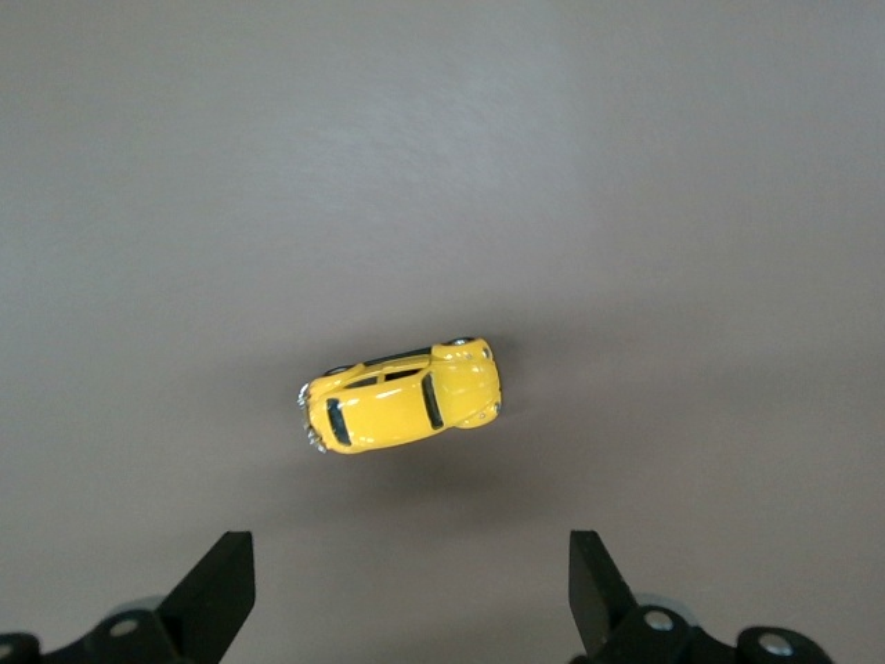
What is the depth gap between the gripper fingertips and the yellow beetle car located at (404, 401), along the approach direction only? 4.4 inches.
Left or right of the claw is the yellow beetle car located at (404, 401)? Left.
